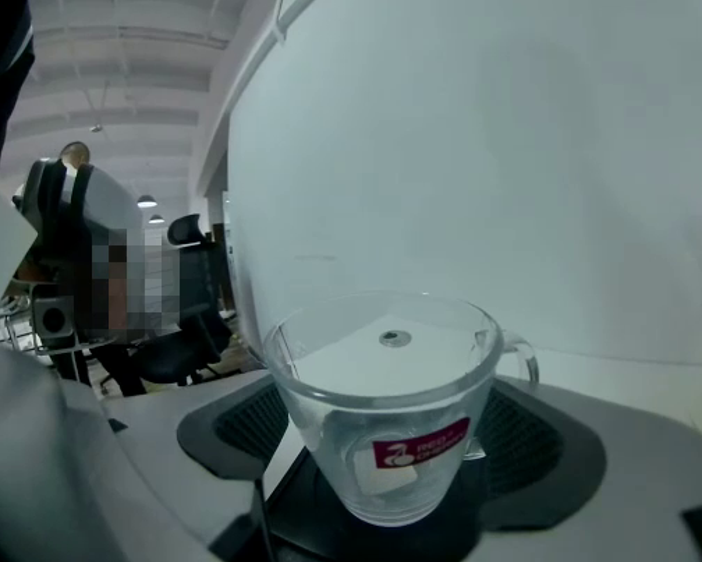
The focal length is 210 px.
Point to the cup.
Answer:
[386,386]

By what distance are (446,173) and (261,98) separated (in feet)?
3.946

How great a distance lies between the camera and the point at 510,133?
241mm

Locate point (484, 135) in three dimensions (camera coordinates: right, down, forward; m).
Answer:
(0.229, -0.255, 0.275)

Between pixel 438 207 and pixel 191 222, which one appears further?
pixel 191 222

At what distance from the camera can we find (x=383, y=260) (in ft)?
1.673

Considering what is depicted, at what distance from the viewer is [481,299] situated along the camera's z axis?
0.351 meters

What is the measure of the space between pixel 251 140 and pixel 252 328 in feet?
4.513

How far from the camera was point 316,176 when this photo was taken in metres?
0.643

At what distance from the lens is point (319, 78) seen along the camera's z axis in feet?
1.790

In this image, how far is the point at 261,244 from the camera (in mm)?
1115

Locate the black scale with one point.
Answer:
[298, 508]

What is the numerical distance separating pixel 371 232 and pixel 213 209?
513.7 centimetres

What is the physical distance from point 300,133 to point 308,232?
14.80 inches

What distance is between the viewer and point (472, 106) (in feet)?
0.886

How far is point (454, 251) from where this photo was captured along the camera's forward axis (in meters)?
0.372

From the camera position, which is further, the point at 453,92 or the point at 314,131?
the point at 314,131

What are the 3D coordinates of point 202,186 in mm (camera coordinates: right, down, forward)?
(-2793, -1679, 3322)

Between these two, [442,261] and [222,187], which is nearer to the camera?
[442,261]
